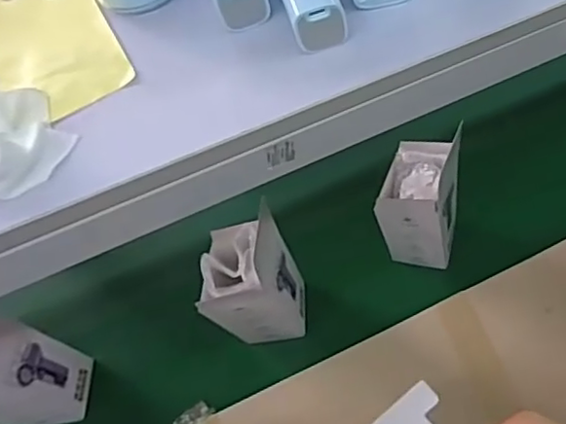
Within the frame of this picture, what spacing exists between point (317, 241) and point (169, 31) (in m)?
0.445

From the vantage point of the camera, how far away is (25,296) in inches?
30.74

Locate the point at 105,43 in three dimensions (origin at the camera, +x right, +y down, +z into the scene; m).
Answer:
(-0.108, -0.110, 0.411)

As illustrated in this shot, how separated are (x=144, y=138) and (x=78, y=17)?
110mm

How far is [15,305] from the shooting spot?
77.9 centimetres

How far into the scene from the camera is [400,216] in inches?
25.98

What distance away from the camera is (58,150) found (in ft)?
1.243

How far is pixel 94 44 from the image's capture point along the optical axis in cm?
41.2

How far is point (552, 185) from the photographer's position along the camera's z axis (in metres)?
0.770

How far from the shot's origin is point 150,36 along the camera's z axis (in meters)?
0.407

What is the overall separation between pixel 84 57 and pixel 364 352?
498 millimetres

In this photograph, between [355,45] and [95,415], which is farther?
[95,415]

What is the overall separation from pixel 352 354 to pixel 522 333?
8.25 inches

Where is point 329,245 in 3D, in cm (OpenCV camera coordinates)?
(6.6, 4.1, 80.5)

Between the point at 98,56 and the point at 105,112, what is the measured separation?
1.66 inches

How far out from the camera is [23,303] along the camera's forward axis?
2.575ft

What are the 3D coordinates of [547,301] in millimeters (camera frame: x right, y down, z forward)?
(331, 113, 727)

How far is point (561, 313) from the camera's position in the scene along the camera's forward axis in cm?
72.1
